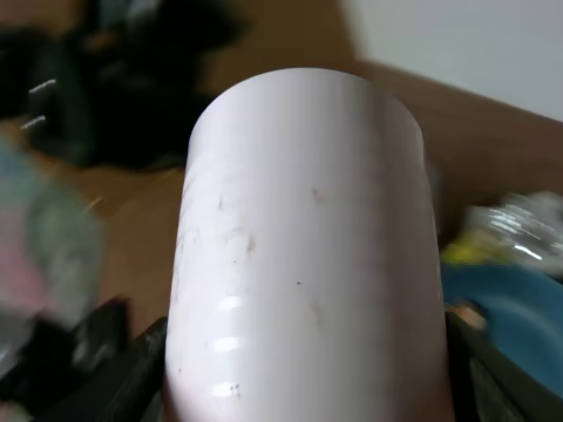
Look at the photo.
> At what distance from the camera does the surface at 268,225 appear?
7.5 centimeters
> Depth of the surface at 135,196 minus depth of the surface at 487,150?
43.5 centimeters
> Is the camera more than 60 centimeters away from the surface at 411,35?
Yes
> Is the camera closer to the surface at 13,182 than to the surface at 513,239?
No
